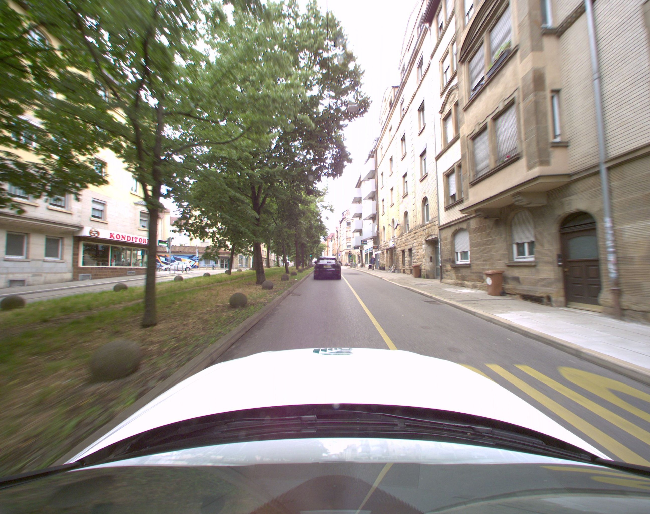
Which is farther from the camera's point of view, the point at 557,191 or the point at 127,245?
the point at 127,245

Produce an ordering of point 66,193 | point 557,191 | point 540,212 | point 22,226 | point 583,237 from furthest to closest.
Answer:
point 22,226, point 540,212, point 557,191, point 583,237, point 66,193

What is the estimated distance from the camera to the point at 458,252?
40.9 feet

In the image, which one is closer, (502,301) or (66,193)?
(66,193)

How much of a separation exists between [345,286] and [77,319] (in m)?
9.86

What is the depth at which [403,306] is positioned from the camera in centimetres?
776

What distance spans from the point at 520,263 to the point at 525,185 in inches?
105

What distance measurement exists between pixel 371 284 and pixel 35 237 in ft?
69.3

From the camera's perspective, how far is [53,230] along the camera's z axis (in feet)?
53.1

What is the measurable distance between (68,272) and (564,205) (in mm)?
27080

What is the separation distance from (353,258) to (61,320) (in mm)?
67584

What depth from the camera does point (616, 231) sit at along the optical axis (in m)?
5.47

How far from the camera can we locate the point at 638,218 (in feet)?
16.7

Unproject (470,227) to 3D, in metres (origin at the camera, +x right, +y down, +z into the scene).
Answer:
(6.42, -1.28, 11.05)

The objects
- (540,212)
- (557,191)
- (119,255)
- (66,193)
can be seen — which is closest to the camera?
(66,193)

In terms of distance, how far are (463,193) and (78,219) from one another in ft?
80.1

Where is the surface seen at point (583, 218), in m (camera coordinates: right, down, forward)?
(6.76, -0.98, 6.48)

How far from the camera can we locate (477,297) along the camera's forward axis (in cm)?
853

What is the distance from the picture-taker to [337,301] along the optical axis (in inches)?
338

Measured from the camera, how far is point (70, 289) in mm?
14793

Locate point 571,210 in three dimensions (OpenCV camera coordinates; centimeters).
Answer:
(643, -117, 645)

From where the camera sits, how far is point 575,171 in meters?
6.21

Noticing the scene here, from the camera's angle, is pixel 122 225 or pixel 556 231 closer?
pixel 556 231
